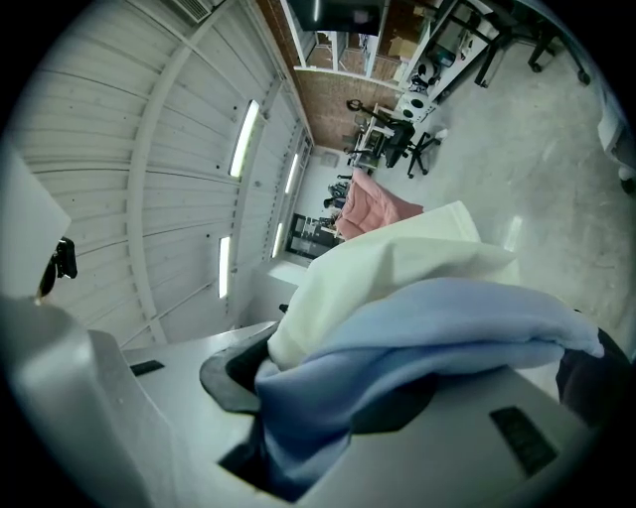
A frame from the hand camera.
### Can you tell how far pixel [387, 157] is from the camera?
around 1.63 meters

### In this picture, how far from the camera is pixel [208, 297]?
around 2.64 meters

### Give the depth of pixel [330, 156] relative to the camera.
around 4.59 meters

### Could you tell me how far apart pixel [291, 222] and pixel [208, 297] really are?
around 3.31 meters

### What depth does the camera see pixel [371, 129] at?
around 2.40 meters

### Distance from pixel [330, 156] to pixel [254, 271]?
around 4.54 meters

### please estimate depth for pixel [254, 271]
around 4.46 meters

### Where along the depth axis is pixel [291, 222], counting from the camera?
around 4.96 meters

